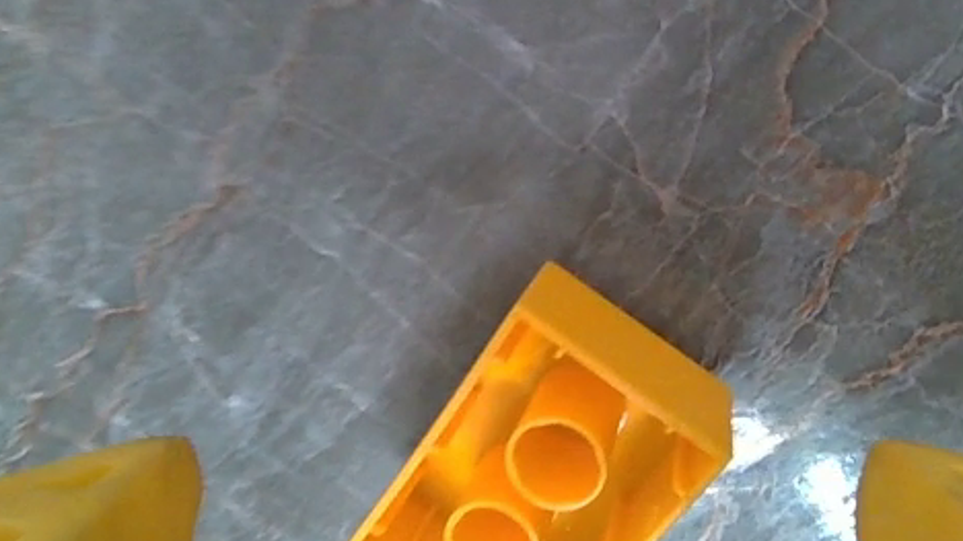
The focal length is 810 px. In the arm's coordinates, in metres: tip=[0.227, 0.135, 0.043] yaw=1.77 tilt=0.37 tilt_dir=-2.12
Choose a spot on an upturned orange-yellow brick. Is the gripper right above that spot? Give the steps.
Upturned orange-yellow brick: pixel (538, 498)
Spot straight below the gripper: (555, 432)
Gap right in the picture ~ -0.002 m
Gap up in the picture ~ -0.008 m
Picture right, in the arm's axes = (cos(yaw), sin(yaw)) = (cos(1.77), sin(1.77)) = (-0.198, 0.980)
Picture up, in the arm's axes = (-sin(yaw), cos(yaw)) = (-0.980, -0.198)
Move = gap right * picture right + gap up * picture up = -0.002 * (-0.198, 0.980) + (-0.008) * (-0.980, -0.198) = (0.008, 0.000) m
Target = tip + move = (0.227, 0.135) + (0.008, 0.000) = (0.235, 0.135) m
Length of the move = sqrt(0.008**2 + 0.000**2) = 0.008 m
Lined up (within 0.02 m)? 0.008 < 0.02, so yes
